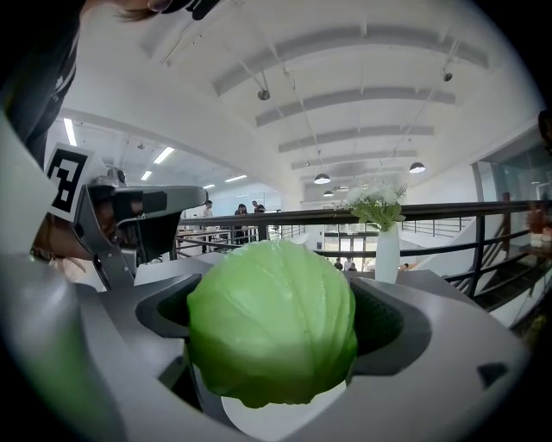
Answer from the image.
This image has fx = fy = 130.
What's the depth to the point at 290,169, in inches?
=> Measured from the camera, the point at 290,169 is 233.6 in away.
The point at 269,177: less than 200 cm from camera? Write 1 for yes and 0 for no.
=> 0
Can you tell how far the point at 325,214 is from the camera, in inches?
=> Seen from the camera, the point at 325,214 lies at a depth of 25.6 in.
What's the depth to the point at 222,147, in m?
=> The camera sees the point at 222,147 at a depth of 2.322 m.
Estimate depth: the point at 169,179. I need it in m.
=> Measured from the camera, the point at 169,179 is 5.445 m away.
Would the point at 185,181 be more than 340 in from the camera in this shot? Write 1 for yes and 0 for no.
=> 0
